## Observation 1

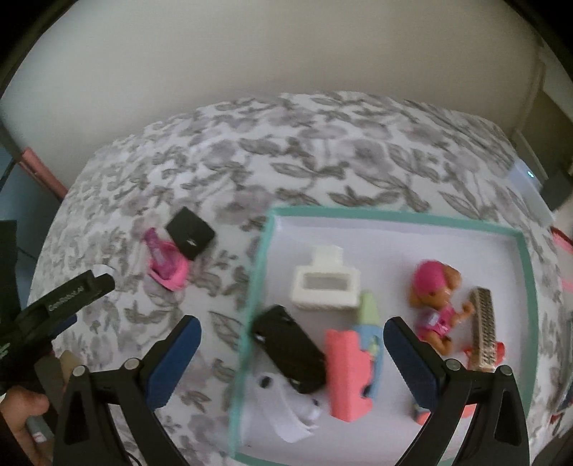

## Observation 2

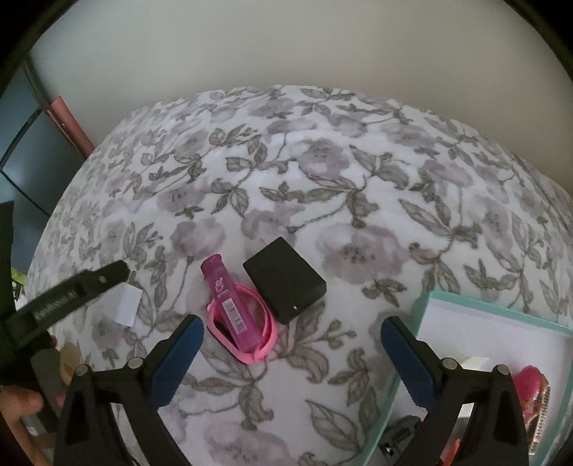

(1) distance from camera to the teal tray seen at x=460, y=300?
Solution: approximately 0.125 meters
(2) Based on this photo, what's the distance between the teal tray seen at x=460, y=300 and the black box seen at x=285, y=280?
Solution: approximately 0.134 meters
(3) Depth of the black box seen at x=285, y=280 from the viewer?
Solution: approximately 0.152 meters
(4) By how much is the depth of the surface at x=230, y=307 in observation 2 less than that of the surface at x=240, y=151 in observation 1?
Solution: 0.144 meters
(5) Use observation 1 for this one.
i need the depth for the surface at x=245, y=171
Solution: approximately 0.275 meters
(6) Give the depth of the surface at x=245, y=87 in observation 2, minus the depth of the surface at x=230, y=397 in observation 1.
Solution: 0.192 meters
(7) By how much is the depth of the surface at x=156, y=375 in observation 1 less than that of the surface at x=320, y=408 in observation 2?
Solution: 0.075 meters
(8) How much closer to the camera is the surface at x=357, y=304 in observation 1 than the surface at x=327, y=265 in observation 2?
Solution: 0.024 meters
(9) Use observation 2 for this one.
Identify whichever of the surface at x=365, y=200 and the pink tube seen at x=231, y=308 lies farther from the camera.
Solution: the surface at x=365, y=200
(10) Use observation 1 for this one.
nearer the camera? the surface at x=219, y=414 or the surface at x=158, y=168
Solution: the surface at x=219, y=414
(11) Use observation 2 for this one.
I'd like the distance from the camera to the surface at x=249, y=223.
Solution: approximately 0.209 meters
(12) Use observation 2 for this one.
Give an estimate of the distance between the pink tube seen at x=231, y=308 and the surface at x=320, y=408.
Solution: approximately 0.101 meters
